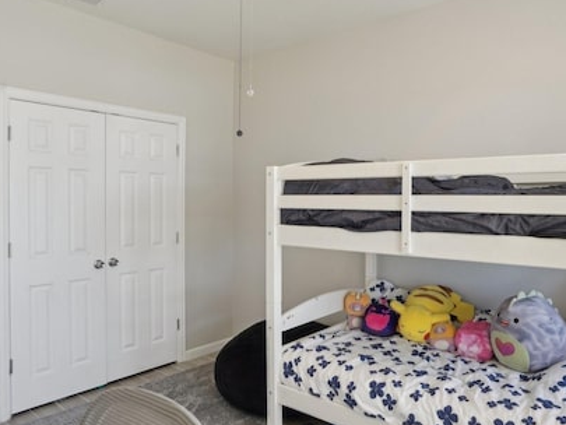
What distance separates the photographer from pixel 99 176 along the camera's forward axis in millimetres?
3214

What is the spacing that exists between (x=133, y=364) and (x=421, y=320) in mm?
2202

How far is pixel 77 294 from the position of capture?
3.16m

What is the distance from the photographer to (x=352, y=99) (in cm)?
313

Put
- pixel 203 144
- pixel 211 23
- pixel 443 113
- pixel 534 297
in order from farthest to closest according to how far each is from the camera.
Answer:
pixel 203 144, pixel 211 23, pixel 443 113, pixel 534 297

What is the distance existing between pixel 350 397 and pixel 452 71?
1.96m

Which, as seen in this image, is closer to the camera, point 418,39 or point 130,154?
point 418,39

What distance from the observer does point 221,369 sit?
9.60 ft

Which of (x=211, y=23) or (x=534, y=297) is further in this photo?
(x=211, y=23)

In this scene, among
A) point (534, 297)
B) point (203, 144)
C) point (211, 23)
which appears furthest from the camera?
point (203, 144)

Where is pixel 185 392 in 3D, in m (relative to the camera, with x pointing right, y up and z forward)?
(-0.65, -1.23, 3.13)

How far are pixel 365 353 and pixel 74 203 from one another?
214 centimetres

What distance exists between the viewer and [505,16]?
2411 mm

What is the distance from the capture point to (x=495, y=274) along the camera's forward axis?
244 centimetres

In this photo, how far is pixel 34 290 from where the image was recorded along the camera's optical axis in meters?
2.98

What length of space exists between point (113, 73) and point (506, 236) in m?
2.84

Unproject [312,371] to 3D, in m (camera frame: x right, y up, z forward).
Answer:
(0.15, -0.76, 2.14)

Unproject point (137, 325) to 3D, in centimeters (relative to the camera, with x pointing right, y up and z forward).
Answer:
(-107, -84, 346)

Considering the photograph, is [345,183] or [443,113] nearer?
[345,183]

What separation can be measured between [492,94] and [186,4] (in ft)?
6.44

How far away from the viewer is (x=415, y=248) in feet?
5.90

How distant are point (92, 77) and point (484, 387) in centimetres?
302

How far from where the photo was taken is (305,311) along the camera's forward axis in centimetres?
259
